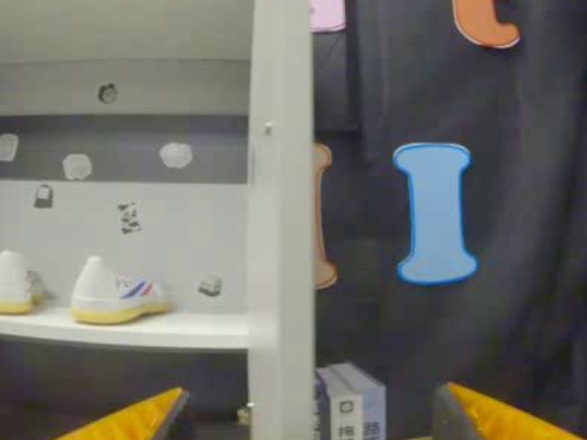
[request] Give me the depth of the point at 569,76. (Unit: mm)
[reply] 965 mm, roughly.
[request] Give me the depth of the point at 547,65. (Unit: mm)
[reply] 976 mm, roughly.
[request] Give me the depth of the point at 556,323. (Unit: mm)
[reply] 949 mm, roughly.
[request] Give me the depth of the point at 65,62. (Unit: mm)
[reply] 708 mm, roughly.
[request] Give me the depth of the point at 27,140. (Unit: mm)
[reply] 687 mm, roughly.
[request] Give me the depth of the point at 332,305. (Unit: mm)
[reply] 932 mm, roughly.
